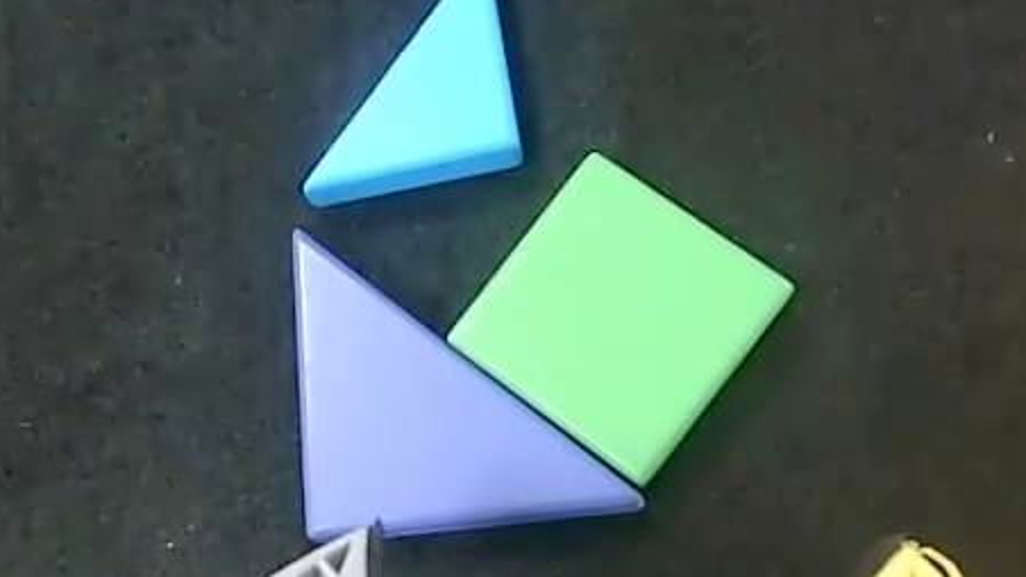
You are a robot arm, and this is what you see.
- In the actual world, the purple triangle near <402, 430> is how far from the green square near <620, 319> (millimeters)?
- It's about 33 millimeters.
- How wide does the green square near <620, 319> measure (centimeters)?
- It's about 3.4 centimeters across.
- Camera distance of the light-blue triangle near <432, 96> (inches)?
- The light-blue triangle near <432, 96> sits about 6.1 inches away.
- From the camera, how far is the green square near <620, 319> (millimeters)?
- Its depth is about 140 millimeters.
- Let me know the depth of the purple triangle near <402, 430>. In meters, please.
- About 0.142 meters from the camera.
